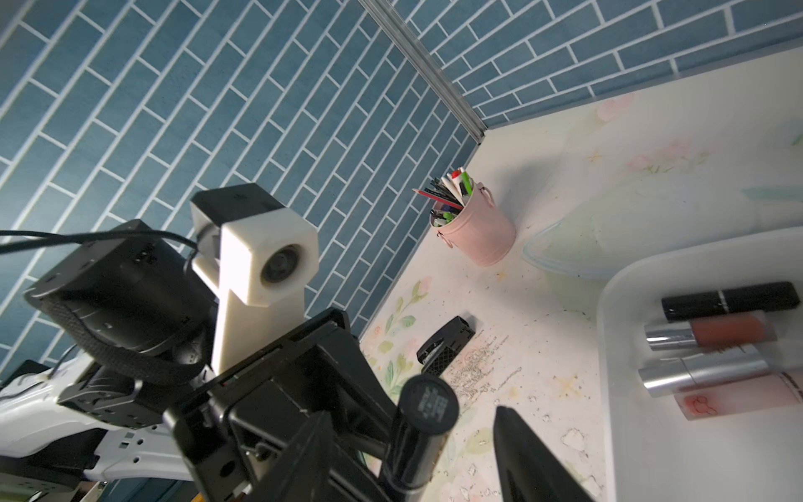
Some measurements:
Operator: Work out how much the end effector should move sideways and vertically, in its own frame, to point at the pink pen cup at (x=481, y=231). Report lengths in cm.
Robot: It's 11.7 cm right and 7.3 cm down.
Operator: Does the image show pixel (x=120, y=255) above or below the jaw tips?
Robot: In the image, pixel (x=120, y=255) is above the jaw tips.
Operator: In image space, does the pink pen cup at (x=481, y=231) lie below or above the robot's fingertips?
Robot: In the picture, the pink pen cup at (x=481, y=231) is above the robot's fingertips.
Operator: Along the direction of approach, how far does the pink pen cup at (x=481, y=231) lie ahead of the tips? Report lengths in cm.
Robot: I'd say 35.7 cm.
